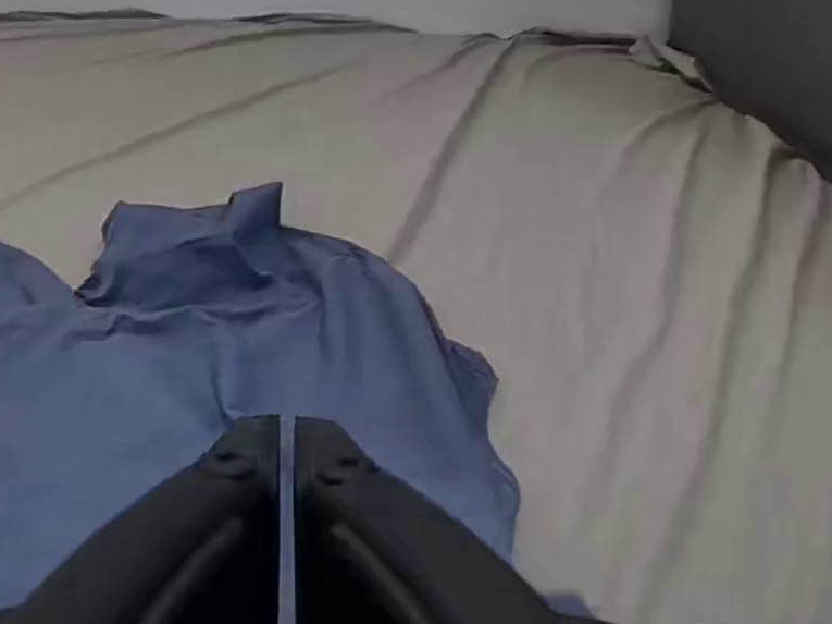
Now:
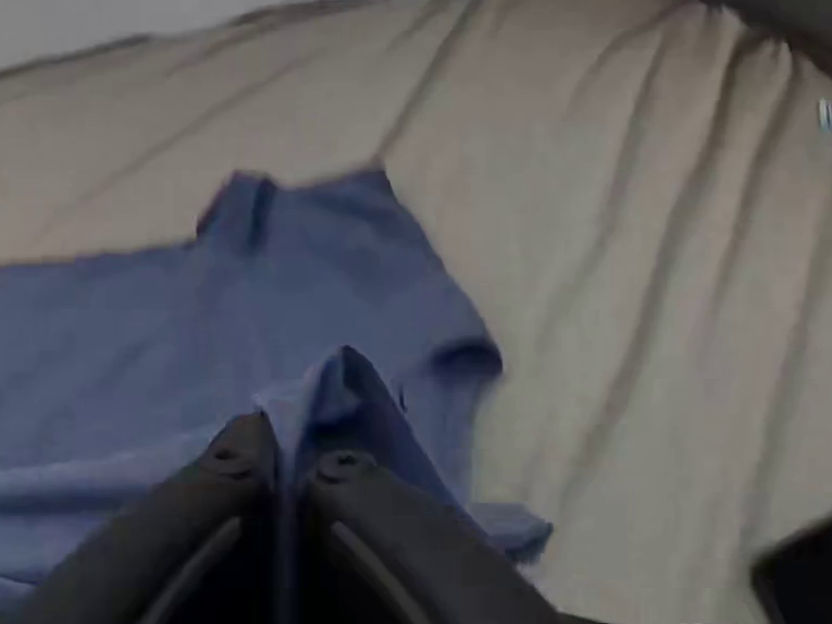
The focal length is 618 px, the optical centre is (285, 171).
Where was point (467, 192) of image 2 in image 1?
[516, 247]
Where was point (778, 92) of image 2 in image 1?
[811, 209]
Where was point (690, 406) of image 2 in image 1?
[760, 511]
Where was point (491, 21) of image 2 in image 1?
[522, 78]
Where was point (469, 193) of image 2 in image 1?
[519, 249]
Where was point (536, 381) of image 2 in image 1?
[611, 468]
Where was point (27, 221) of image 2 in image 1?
[4, 178]
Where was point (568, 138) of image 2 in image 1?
[615, 212]
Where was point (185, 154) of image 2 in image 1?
[195, 142]
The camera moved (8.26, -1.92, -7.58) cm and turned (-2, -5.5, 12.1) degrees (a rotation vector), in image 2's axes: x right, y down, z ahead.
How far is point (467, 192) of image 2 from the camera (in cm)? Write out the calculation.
In image 1: (516, 247)
Lens distortion: too large to triangulate
Estimated depth ≈ 55.6 cm
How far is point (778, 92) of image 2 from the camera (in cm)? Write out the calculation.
In image 1: (811, 209)
Lens distortion: too large to triangulate
Estimated depth ≈ 56.2 cm
